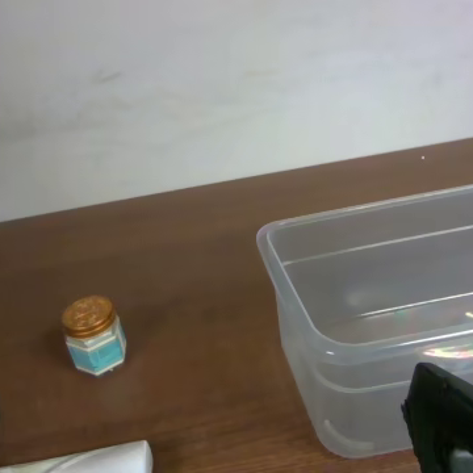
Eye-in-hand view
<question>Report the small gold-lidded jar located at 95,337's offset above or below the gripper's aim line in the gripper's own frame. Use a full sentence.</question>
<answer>The gripper's vertical error to the small gold-lidded jar located at 95,337, expressed in its own frame, is 13.2 cm down.</answer>
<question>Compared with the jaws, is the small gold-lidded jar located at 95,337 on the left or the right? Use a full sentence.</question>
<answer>Measured against the claw, the small gold-lidded jar located at 95,337 lies left.</answer>
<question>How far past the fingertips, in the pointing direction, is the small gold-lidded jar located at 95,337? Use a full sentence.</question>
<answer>Along the tool axis, the small gold-lidded jar located at 95,337 sits beyond the tool tip by 17.9 cm.</answer>
